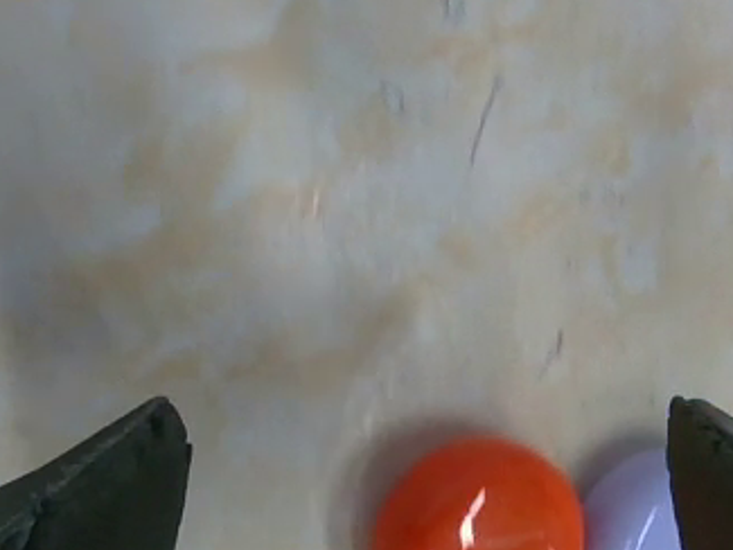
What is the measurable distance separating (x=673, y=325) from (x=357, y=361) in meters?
0.085

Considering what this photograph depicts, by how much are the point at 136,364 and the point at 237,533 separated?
1.59 inches

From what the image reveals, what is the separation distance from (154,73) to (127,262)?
0.034 m

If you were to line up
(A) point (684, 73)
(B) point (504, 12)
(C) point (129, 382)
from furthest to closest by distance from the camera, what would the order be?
1. (A) point (684, 73)
2. (B) point (504, 12)
3. (C) point (129, 382)

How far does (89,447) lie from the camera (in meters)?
0.119

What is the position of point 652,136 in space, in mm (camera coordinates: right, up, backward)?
(68, 33, -206)

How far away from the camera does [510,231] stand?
0.193m

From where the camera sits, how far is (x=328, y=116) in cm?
17.4

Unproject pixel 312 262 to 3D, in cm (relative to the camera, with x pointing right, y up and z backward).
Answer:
(-1.0, 0.2, -17.6)

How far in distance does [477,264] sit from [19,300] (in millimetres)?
91

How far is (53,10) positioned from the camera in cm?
15.3

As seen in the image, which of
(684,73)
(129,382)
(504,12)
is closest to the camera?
(129,382)

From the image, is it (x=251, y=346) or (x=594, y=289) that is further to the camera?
(x=594, y=289)

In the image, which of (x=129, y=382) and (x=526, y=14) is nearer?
(x=129, y=382)

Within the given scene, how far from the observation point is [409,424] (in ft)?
0.619

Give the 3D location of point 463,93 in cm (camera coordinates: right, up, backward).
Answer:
(2.0, 3.8, -18.5)

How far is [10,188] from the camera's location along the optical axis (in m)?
0.154

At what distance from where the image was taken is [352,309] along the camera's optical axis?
18.1 centimetres

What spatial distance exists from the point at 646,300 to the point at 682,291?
0.012 metres

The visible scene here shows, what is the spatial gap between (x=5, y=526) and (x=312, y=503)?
9.7cm

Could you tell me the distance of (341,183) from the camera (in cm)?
17.7

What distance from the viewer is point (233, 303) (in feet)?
0.560

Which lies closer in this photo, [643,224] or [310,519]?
[310,519]
